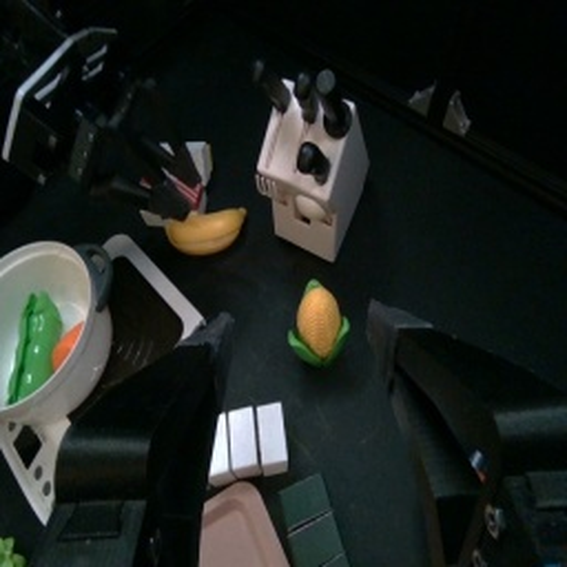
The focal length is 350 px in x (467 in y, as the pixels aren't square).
1. If the robot visits the corn first and then the banana, which way does it travel between them, left or right?
Options: left | right
left
2. A person stands across from the camera looking straight at it. To that person, is the corn on the right or left side of the banana?
Options: left | right
left
